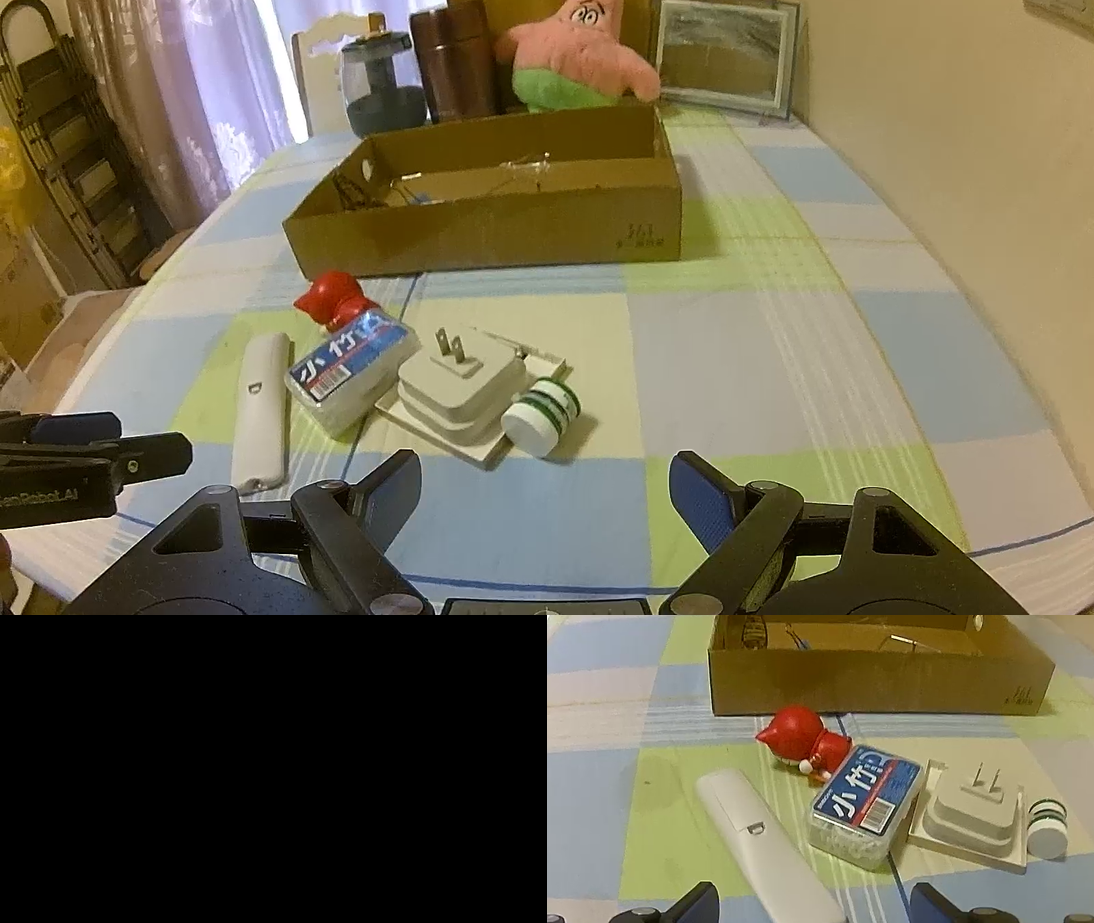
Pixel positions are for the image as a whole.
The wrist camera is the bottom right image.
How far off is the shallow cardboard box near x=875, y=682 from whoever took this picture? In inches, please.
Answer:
about 15.0 in
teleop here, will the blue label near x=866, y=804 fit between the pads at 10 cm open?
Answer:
yes
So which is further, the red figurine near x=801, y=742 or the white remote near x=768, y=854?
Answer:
the red figurine
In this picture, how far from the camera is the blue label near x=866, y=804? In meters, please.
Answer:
about 0.278 m
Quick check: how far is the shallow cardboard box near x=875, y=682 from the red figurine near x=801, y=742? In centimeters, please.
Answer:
about 10.4 cm
